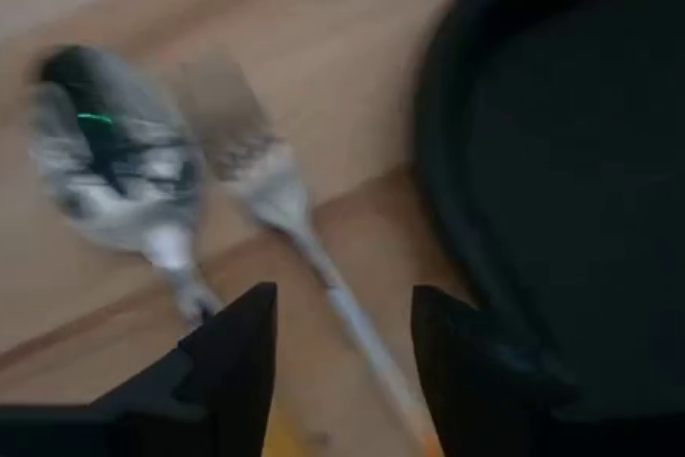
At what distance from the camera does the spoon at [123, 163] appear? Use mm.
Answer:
around 137mm
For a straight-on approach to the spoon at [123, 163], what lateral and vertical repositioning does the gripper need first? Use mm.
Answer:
left: 60mm, up: 24mm
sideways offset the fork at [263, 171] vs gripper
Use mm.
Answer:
left: 23mm
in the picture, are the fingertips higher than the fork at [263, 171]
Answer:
no
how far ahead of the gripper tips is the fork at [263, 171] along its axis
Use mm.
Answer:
around 58mm
